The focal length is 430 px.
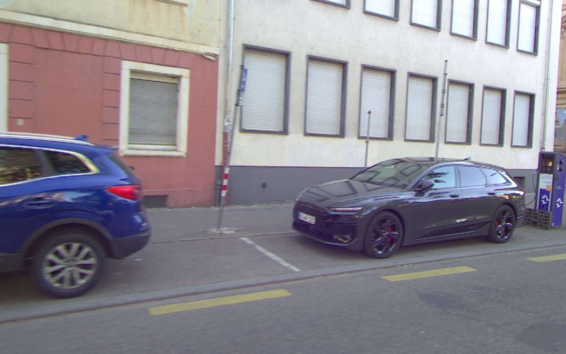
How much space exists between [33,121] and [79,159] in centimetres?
455

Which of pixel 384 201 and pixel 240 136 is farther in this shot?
pixel 240 136

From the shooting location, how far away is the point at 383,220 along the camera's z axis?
6575mm

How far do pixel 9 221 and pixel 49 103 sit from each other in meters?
4.85

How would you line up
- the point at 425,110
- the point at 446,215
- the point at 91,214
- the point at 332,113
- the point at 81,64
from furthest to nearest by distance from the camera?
the point at 425,110
the point at 332,113
the point at 81,64
the point at 446,215
the point at 91,214

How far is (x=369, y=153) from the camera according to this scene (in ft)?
40.9

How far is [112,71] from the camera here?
29.1 feet

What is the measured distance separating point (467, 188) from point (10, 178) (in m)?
6.79

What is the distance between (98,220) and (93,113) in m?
4.84

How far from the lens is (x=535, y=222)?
961 cm

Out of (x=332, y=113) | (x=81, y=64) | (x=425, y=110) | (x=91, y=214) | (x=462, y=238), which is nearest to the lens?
(x=91, y=214)

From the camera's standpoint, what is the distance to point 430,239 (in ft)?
25.2

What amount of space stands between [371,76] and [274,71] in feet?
10.5

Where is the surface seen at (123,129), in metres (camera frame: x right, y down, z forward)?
(-3.34, -0.96, 9.13)

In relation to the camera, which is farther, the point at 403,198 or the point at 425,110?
the point at 425,110

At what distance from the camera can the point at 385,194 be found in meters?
6.65

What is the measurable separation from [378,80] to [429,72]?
2011mm

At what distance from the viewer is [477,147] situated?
48.5 feet

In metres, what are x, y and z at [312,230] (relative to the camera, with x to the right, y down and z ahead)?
(0.48, 0.81, 6.82)

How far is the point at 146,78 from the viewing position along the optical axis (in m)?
9.43

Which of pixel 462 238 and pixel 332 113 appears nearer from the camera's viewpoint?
pixel 462 238

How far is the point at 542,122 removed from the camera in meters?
16.4

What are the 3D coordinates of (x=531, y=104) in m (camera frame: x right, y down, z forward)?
(9.83, -2.72, 16.21)
